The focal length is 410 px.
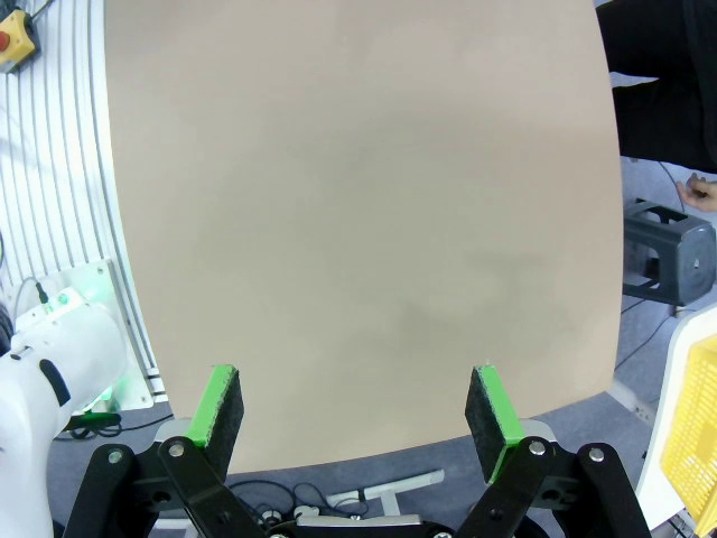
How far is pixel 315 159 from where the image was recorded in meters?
0.395

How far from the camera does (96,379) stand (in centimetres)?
45.7

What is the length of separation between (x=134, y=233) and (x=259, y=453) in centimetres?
30.0

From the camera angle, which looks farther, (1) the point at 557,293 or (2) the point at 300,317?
(1) the point at 557,293

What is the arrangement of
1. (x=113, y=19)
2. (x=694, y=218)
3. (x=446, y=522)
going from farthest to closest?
(x=446, y=522) > (x=694, y=218) > (x=113, y=19)

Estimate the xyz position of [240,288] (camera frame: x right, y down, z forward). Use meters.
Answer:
(-0.128, 0.012, 0.415)

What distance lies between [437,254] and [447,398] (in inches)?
7.07

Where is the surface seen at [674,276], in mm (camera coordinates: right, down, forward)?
(1036, -3, 1056)

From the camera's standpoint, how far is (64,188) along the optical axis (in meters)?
0.483

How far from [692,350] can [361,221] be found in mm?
612

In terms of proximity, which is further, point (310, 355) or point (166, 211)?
point (310, 355)

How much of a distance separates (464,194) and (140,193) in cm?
34.7

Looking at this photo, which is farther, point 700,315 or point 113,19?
point 700,315

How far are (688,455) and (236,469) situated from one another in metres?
0.763

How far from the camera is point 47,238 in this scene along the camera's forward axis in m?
0.495

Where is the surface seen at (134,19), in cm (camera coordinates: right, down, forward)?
(-24.9, -28.3, 33.1)

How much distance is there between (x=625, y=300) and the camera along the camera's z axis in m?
1.512

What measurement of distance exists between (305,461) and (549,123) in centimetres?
50.6

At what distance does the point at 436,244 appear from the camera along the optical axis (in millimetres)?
431

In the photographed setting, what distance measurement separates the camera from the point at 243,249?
1.333 feet

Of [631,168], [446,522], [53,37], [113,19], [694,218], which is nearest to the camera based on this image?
[113,19]

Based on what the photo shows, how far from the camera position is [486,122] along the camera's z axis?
406 mm

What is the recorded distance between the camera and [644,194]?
139.1 cm
